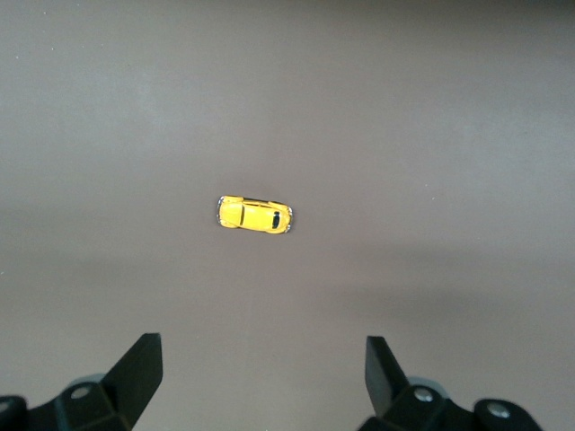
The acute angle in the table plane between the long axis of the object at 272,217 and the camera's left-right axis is 8 degrees.
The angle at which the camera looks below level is 82 degrees.
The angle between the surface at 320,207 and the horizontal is 0 degrees.
